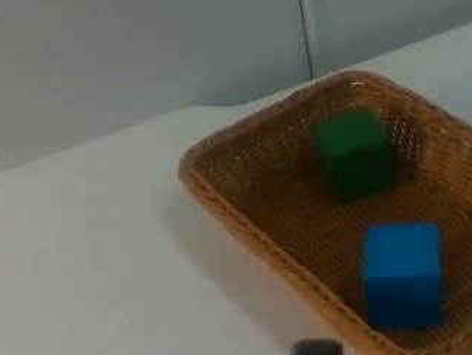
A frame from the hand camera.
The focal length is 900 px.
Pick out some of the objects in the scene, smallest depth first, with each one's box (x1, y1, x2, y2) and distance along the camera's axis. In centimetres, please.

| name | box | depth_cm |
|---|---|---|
| blue cube | [363, 224, 443, 330] | 57.6 |
| green cube | [315, 109, 397, 202] | 68.2 |

